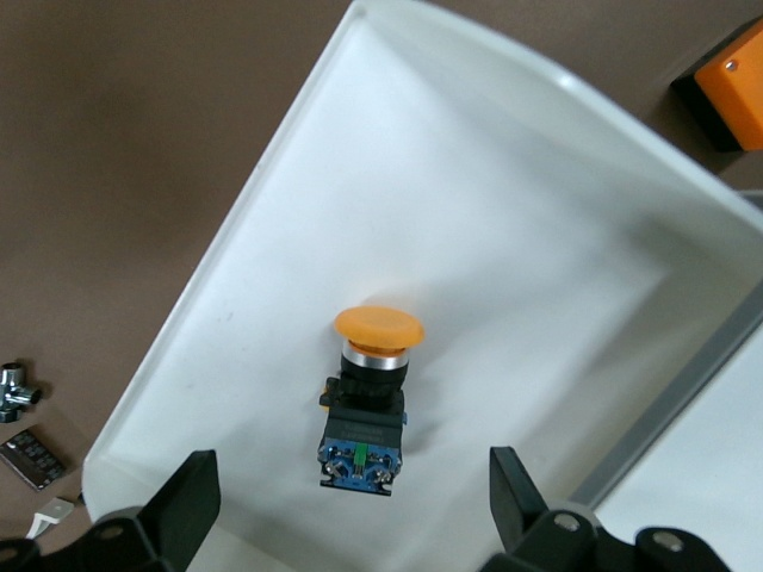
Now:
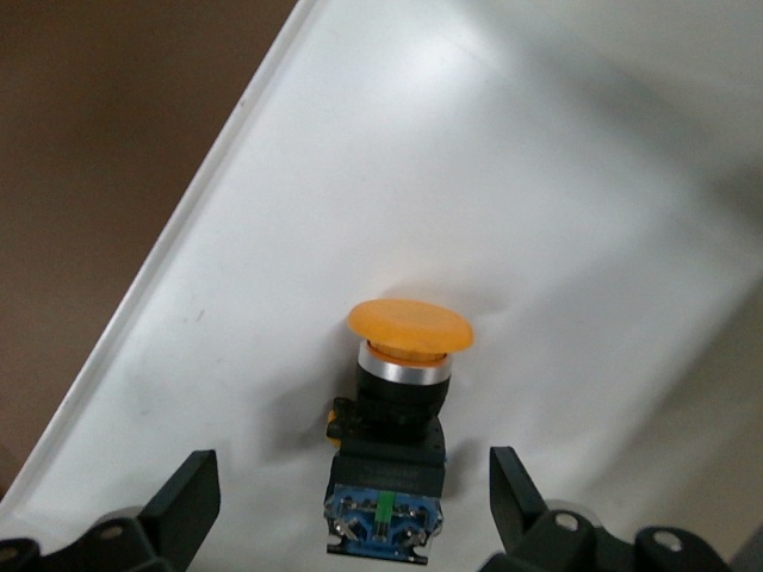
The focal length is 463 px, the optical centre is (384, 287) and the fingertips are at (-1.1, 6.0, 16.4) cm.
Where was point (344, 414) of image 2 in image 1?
[333, 388]
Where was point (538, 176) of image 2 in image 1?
[481, 218]
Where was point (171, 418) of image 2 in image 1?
[208, 390]
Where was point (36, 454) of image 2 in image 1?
[115, 414]
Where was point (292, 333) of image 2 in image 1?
[296, 328]
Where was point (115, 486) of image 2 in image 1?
[170, 438]
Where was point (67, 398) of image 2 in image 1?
[137, 374]
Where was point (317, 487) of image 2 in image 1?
[313, 439]
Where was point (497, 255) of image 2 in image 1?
[448, 274]
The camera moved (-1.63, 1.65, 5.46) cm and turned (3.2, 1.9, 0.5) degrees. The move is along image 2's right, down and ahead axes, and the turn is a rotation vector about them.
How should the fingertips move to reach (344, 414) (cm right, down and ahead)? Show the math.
In image 1: (333, 388)
Lens distortion: small
Without the rotation = (333, 388) rotated by (-3.2, -1.9, -0.5) degrees = (318, 416)
Shift in x = 318 − 344 = -26 px
Pixels from centre = 318 − 384 = -66 px
Depth = (focal length × move right − pixels from centre × move ahead) / shift = (463 × (-1.63) − (-66) × 5.46) / (-26) = (-754.69 − (-360.36)) / (-26) = -394.33 / (-26) = 15.2 cm
Right of the camera = (x − centre x) × depth / focal length = (344 − 384) × 15.2 / 463 = -1.3 cm
Down from the camera = (y − centre y) × depth / focal length = (414 − 287) × 15.2 / 463 = 4.2 cm
Offset = (right, down, depth) − fingertips = (-1.3, 4.2, 15.2) − (-1.1, 6.0, 16.4) = (-0.2, -1.8, -1.2) cm
Between the fingers? no
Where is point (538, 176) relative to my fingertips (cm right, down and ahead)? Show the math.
In image 1: (481, 218)
Lens distortion: small
Without the rotation = (481, 218) rotated by (-3.2, -1.9, -0.5) degrees = (464, 244)
Shift in x = 464 − 538 = -74 px
Pixels from centre = 464 − 384 = 80 px
Depth = (focal length × move right − pixels from centre × move ahead) / shift = (463 × (-1.63) − 80 × 5.46) / (-74) = (-754.69 − 436.8) / (-74) = -1191.49 / (-74) = 16.1 cm
Right of the camera = (x − centre x) × depth / focal length = (538 − 384) × 16.1 / 463 = 5.4 cm
Down from the camera = (y − centre y) × depth / focal length = (176 − 287) × 16.1 / 463 = -3.9 cm
Offset = (right, down, depth) − fingertips = (5.4, -3.9, 16.1) − (-1.1, 6.0, 16.4) = (6.5, -9.9, -0.3) cm
Between the fingers? no
